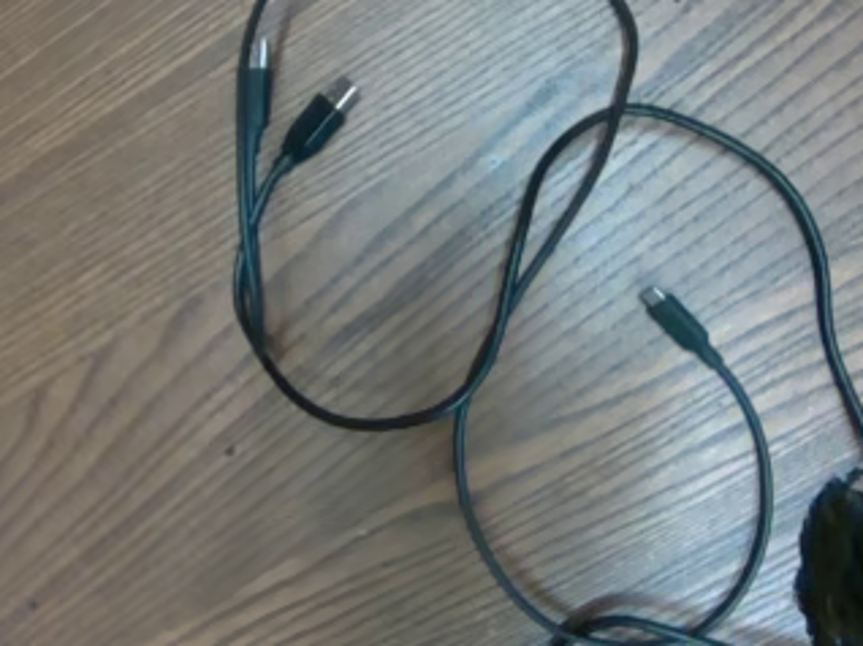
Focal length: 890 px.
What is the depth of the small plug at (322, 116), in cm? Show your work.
Actual size ≈ 4.2 cm
Edge pixels: (288, 157), (352, 82)
Apparent size = √((352 - 288)² + (157 - 82)²) = 99 px
Distance from the camera = focal length × actual size / apparent size = 890 × 4.2 / 99 = 37.8 cm
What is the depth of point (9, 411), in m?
0.396
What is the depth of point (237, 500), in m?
0.378
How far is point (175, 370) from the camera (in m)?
0.385
